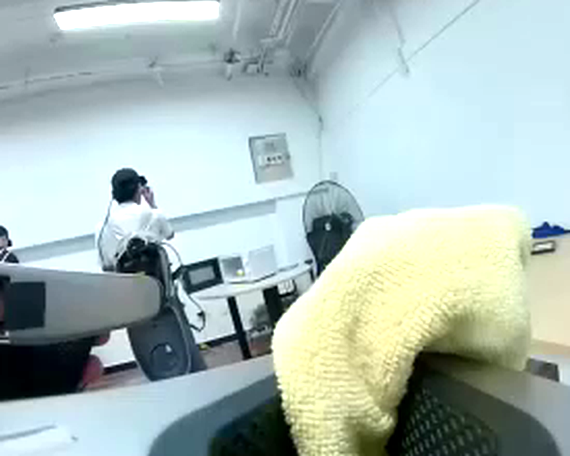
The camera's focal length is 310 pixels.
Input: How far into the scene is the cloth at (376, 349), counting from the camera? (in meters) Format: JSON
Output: {"result_m": 0.08}
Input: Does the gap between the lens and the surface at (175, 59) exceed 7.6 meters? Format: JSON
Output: {"result": false}
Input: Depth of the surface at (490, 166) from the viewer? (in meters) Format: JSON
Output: {"result_m": 1.51}
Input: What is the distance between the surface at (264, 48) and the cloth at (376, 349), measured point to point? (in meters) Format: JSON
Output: {"result_m": 3.68}
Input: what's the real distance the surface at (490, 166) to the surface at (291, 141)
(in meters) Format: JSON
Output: {"result_m": 2.59}
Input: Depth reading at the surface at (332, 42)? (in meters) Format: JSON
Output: {"result_m": 2.96}
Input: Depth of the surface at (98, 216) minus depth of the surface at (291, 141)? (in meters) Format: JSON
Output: {"result_m": -0.52}
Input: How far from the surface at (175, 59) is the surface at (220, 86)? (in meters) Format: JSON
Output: {"result_m": 0.61}
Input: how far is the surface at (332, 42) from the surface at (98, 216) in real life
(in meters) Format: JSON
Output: {"result_m": 3.06}
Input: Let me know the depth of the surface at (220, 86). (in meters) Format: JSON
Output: {"result_m": 3.55}
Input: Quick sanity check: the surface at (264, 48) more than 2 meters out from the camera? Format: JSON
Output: {"result": true}
